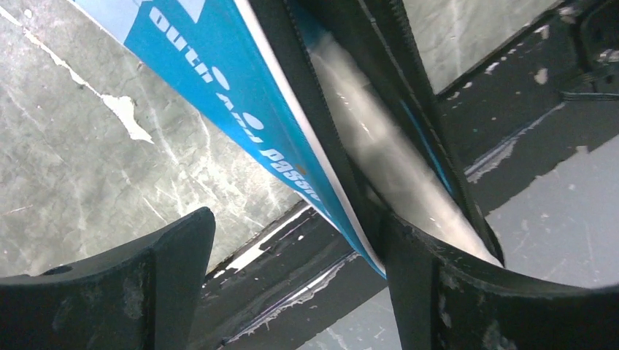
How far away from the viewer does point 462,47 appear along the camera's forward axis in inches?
8.47

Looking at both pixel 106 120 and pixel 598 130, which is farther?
pixel 598 130

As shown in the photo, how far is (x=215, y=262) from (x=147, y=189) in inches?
3.13

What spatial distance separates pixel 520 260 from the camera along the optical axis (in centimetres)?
30.5

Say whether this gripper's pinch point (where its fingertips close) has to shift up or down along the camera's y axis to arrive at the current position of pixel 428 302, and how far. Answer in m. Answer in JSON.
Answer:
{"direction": "down", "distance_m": 0.018}

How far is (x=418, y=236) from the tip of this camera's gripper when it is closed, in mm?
62

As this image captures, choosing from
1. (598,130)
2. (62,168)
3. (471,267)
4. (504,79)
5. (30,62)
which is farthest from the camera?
(598,130)

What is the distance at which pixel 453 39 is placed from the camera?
0.697 ft

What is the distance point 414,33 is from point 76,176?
247 mm

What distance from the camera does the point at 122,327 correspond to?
0.076 meters

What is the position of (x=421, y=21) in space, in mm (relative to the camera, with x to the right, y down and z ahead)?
(74, -102, 204)

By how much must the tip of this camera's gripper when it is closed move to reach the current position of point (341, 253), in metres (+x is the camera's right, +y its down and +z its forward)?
(0.035, 0.048, 0.120)

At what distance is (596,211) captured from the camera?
294mm

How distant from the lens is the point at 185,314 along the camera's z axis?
0.380 feet

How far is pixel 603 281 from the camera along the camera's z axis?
339 mm

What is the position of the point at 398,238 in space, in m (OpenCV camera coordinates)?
(0.033, 0.023, 0.116)

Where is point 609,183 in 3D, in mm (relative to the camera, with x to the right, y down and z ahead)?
(271, 6, 282)

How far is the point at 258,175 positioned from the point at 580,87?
9.81 inches

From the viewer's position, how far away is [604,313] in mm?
40

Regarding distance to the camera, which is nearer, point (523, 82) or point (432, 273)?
point (432, 273)

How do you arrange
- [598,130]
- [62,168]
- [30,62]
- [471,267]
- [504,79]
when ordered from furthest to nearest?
[598,130] → [504,79] → [62,168] → [30,62] → [471,267]

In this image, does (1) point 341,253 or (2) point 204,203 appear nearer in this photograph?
(2) point 204,203

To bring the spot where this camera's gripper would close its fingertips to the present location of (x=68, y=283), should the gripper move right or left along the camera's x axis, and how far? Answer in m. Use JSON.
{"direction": "left", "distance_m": 0.040}

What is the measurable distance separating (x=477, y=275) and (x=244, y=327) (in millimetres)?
260

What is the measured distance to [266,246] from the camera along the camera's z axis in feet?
0.845

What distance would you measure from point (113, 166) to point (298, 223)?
13.8 cm

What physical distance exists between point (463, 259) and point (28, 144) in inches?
9.95
